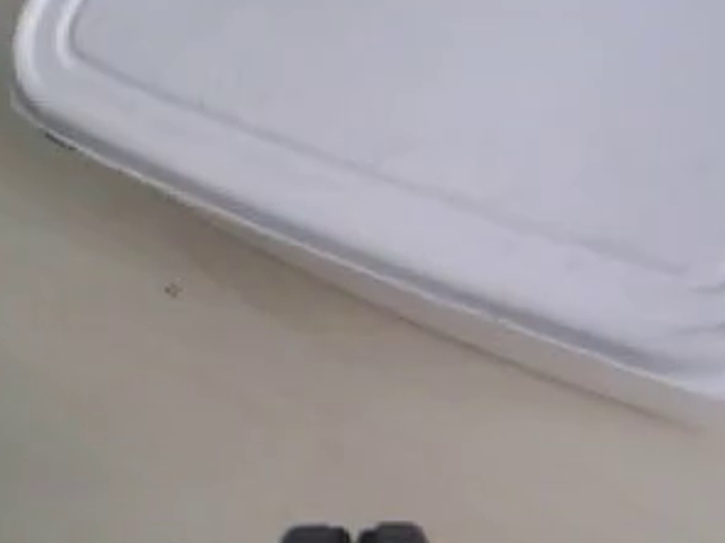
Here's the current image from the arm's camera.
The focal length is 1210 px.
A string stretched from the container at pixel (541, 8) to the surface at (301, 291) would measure 0.088 meters.
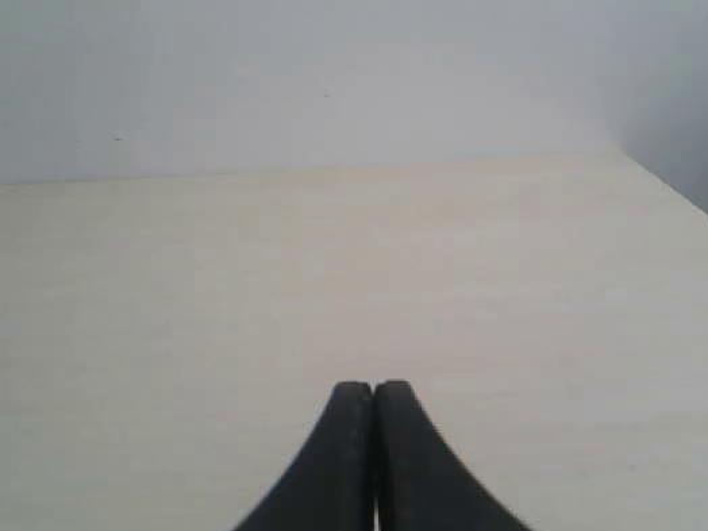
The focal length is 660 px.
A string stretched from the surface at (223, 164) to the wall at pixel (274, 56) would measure 0.127 meters.
